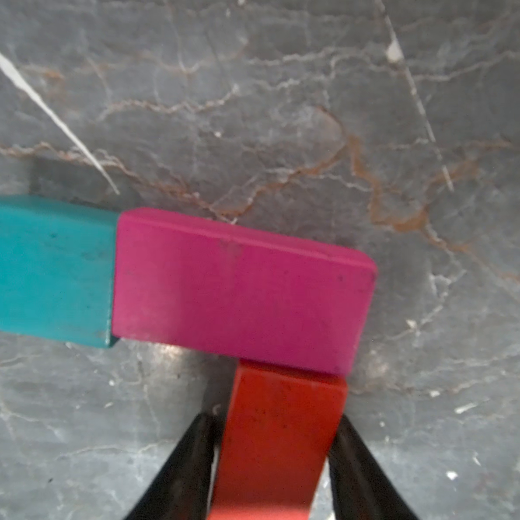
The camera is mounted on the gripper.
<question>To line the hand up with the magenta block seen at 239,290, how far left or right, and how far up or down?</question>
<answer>Move 1 centimeter to the left and 5 centimeters up.</answer>
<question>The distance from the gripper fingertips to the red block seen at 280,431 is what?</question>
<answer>Around 2 centimeters to the red block seen at 280,431.</answer>
